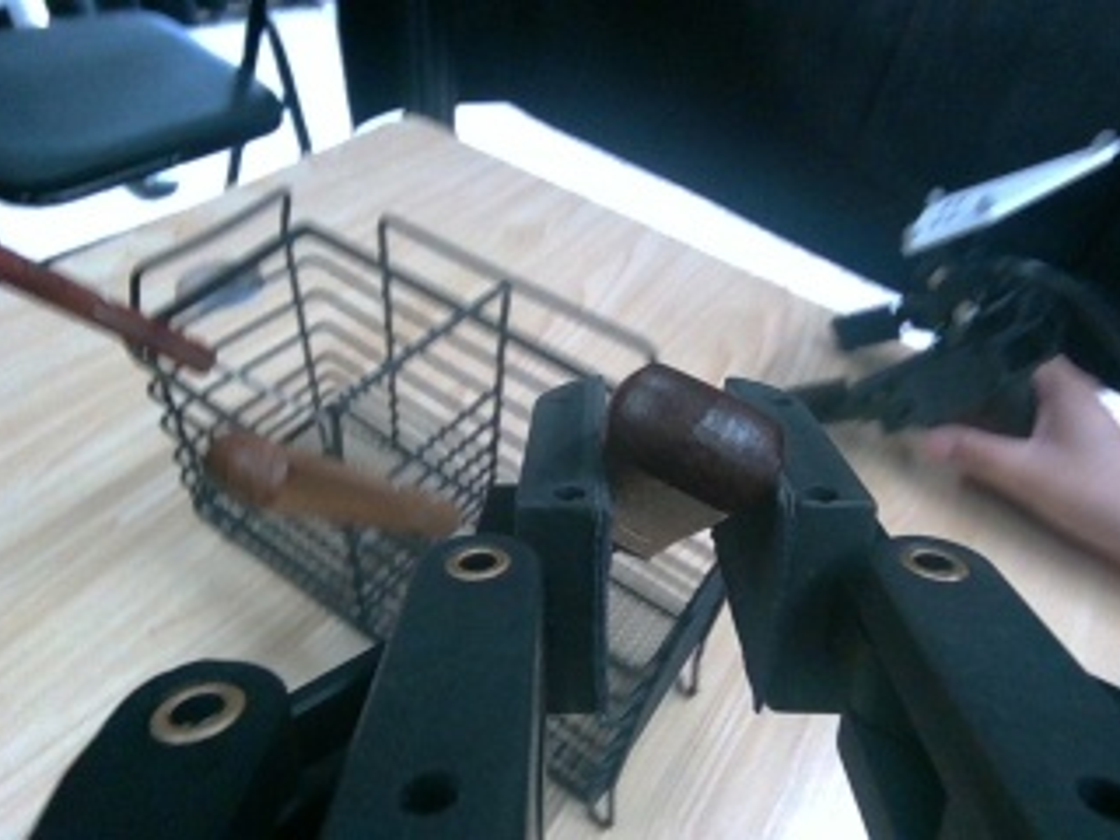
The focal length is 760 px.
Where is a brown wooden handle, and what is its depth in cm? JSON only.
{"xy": [288, 481], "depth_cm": 12.8}
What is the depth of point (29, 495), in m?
0.337
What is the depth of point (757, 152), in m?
1.393
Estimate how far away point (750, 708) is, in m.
0.312
